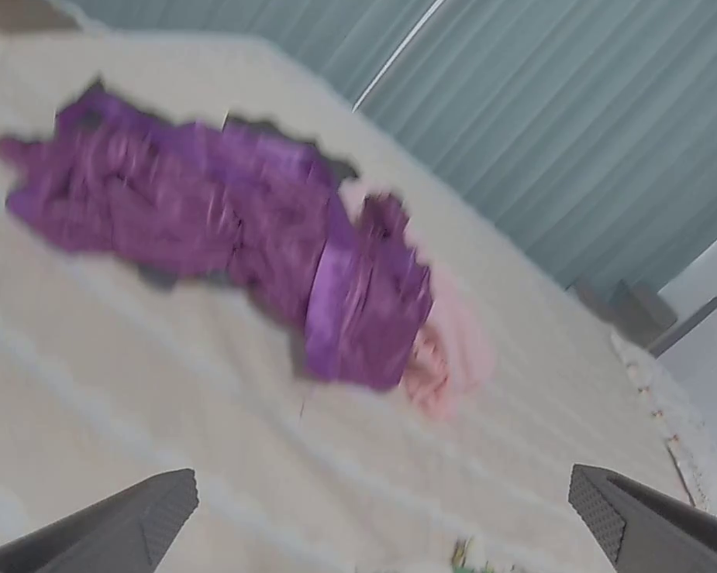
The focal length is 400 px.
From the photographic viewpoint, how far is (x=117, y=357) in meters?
0.236

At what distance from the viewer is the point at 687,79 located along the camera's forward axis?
1176mm

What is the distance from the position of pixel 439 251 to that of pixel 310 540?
23.83 inches

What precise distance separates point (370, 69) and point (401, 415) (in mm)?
1360

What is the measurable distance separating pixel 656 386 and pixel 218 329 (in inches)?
51.35

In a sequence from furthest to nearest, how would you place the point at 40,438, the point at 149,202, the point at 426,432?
the point at 426,432
the point at 149,202
the point at 40,438

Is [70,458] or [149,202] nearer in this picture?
[70,458]

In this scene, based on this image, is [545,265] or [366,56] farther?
[545,265]

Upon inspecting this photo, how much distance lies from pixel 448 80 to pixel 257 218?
1.315 m

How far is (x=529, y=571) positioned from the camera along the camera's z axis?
315 mm

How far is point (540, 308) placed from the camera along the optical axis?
3.192ft

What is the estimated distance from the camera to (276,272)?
32.6 cm

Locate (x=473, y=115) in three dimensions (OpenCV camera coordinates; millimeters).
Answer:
(431, -650, 1415)

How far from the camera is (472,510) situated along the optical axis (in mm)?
335

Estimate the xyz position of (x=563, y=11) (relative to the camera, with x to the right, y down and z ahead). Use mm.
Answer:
(726, -993, 1156)

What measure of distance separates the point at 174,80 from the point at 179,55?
5.09 inches

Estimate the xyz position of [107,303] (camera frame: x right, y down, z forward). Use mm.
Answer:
(-175, 12, 256)

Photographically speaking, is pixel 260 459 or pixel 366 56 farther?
pixel 366 56

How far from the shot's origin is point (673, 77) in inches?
46.87

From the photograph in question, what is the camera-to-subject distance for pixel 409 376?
15.97 inches

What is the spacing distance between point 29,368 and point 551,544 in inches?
19.11

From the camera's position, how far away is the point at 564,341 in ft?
2.992

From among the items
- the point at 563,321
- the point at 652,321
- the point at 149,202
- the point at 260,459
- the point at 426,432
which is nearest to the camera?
the point at 260,459
